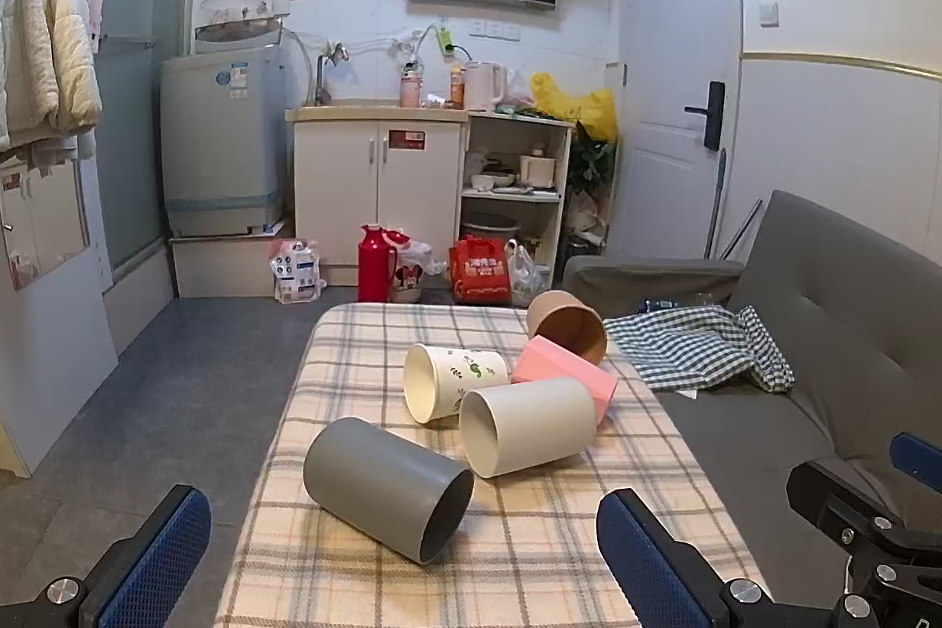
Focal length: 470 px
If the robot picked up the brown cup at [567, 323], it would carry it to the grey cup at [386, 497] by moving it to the left in the frame.
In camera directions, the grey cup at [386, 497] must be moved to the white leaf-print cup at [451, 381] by 5.2 centimetres right, 6.5 centimetres up and 12.8 centimetres forward.
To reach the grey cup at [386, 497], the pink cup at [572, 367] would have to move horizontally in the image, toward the left.
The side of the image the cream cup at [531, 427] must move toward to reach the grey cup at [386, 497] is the left.
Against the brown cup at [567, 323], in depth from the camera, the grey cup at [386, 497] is closer.
